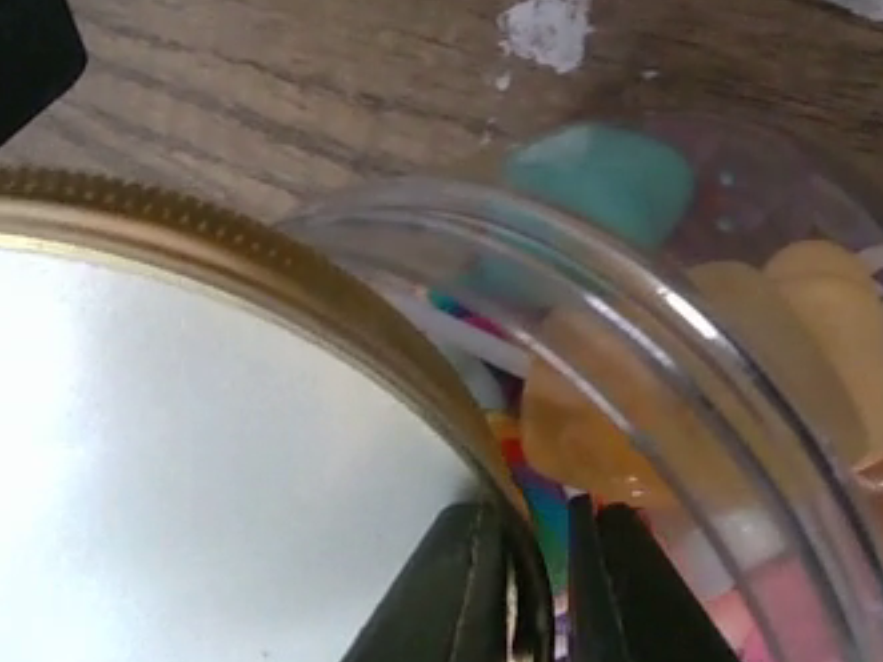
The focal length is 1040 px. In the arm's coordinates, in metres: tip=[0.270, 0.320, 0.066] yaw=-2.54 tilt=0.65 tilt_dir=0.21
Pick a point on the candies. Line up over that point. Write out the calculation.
Candies: pixel (814, 324)
Where the gripper would land: (534, 565)
Gap right in the picture ≈ 0.013 m
Gap up in the picture ≈ 0.017 m
Picture right, in the arm's axes = (cos(yaw), sin(yaw)) = (cos(-2.54), sin(-2.54)) = (-0.824, -0.566)
Picture up, in the arm's axes = (-sin(yaw), cos(yaw)) = (0.566, -0.824)
Move = gap right × picture right + gap up × picture up = 0.013 × (-0.824, -0.566) + 0.017 × (0.566, -0.824) = (-0.001, -0.021) m
New position = tip + move = (0.270, 0.320) + (-0.001, -0.021) = (0.269, 0.299) m
Distance to move = √((-0.001)² + (-0.021)²) = 0.021 m
Lined up before moving (within 0.02 m)? 0.021 ≥ 0.02, so no
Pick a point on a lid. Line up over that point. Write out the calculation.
Lid: pixel (44, 537)
Where the gripper would land: (534, 565)
Gap right in the picture ≈ -0.037 m
Gap up in the picture ≈ 0.002 m
Picture right, in the arm's axes = (cos(yaw), sin(yaw)) = (cos(-2.54), sin(-2.54)) = (-0.824, -0.566)
Picture up, in the arm's axes = (-sin(yaw), cos(yaw)) = (0.566, -0.824)
Move = gap right × picture right + gap up × picture up = -0.037 × (-0.824, -0.566) + 0.002 × (0.566, -0.824) = (0.032, 0.019) m
New position = tip + move = (0.270, 0.320) + (0.032, 0.019) = (0.302, 0.339) m
Distance to move = √(0.032² + 0.019²) = 0.037 m
Lined up before moving (within 0.02 m)? 0.037 ≥ 0.02, so no
